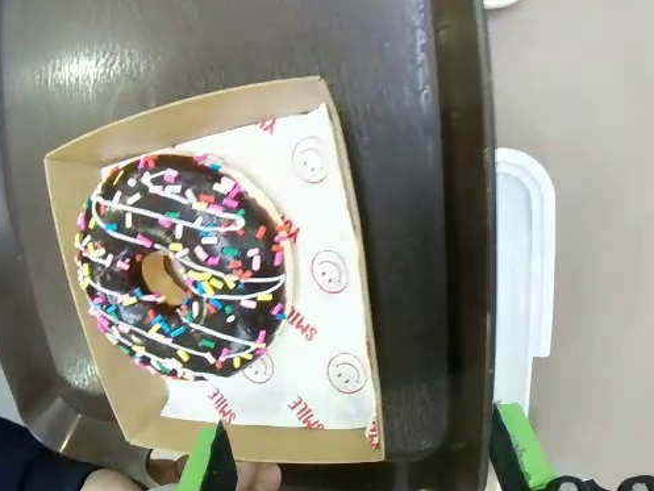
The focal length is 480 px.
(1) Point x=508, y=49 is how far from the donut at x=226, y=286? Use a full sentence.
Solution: Measured point to point, the donut at x=226, y=286 and point x=508, y=49 are 31.3 cm apart.
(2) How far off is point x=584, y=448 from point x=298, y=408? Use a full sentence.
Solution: Point x=298, y=408 and point x=584, y=448 sit about 38.7 cm from each other.
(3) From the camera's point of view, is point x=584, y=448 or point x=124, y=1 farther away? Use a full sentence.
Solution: Comparing point x=584, y=448 and point x=124, y=1, the more distant object is point x=584, y=448.
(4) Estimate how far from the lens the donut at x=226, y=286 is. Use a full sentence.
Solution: The depth of the donut at x=226, y=286 is 16.5 cm.
